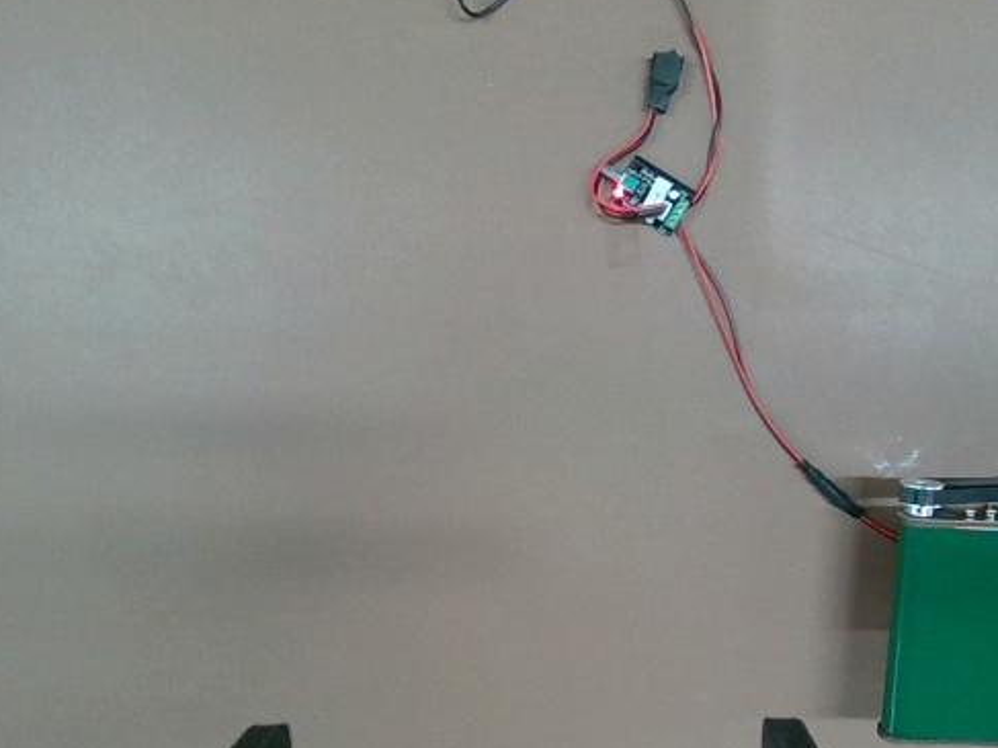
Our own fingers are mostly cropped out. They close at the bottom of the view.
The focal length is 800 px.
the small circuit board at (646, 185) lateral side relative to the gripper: Right.
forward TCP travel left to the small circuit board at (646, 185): 39.5 cm.
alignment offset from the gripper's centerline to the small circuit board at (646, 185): Right 5.3 cm / up 20.1 cm.
